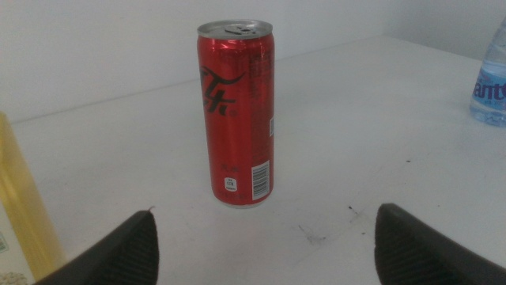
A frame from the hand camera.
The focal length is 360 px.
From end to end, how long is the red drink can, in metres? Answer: 0.154 meters
